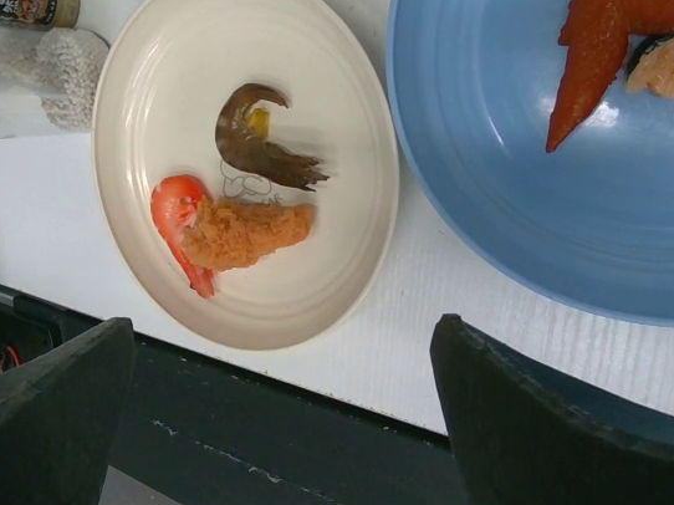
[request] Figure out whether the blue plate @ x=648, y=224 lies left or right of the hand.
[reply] right
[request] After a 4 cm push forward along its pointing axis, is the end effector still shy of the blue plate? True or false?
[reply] True
